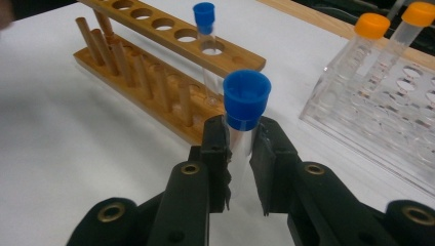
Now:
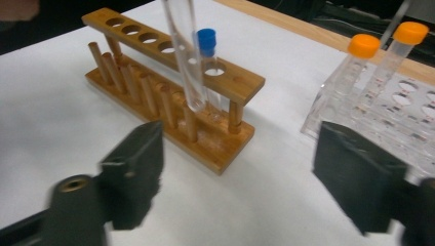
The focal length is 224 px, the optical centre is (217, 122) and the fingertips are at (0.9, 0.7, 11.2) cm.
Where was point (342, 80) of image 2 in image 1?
[346, 64]
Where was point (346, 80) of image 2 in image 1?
[350, 64]
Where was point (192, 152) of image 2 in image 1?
[187, 137]
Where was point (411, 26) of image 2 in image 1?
[422, 6]
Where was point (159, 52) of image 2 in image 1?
[153, 30]
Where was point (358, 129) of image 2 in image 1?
[359, 116]
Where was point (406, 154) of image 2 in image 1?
[406, 142]
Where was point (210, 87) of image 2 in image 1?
[207, 68]
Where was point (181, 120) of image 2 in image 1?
[175, 103]
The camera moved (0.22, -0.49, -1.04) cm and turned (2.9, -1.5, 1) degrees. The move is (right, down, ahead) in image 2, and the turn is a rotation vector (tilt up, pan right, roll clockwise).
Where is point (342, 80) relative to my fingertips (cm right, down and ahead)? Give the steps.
Match in image 1: (346, 64)
Lens distortion: small
Corrected for the turn = (346, 64) rotated by (-2.9, 1.5, -1) degrees = (351, 73)
Parallax in x = 351 - 342 = 9 px, too small to triangulate
Depth by eye: about 22.0 cm
Right of the camera = (x - centre x) * depth / focal length = (342 - 217) * 22.0 / 224 = 12.3 cm
Down from the camera = (y - centre y) * depth / focal length = (80 - 122) * 22.0 / 224 = -4.1 cm
From the fingertips = (right, down, depth) - fingertips = (12.3, -4.1, 22.0) - (0.9, 0.7, 11.2) = (11.4, -4.8, 10.8) cm
Between the fingers? no
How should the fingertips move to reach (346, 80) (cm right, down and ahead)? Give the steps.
Match in image 1: (350, 64)
Lens distortion: small
Corrected for the turn = (350, 64) rotated by (-2.9, 1.5, -1) degrees = (355, 73)
Parallax in x = 355 - 346 = 9 px, too small to triangulate
Depth by eye: about 22.0 cm
Right of the camera: about 12.8 cm
Down from the camera: about -4.2 cm
From the fingertips = (right, down, depth) - fingertips = (12.8, -4.2, 22.0) - (0.9, 0.7, 11.2) = (11.9, -4.9, 10.8) cm
Between the fingers? no
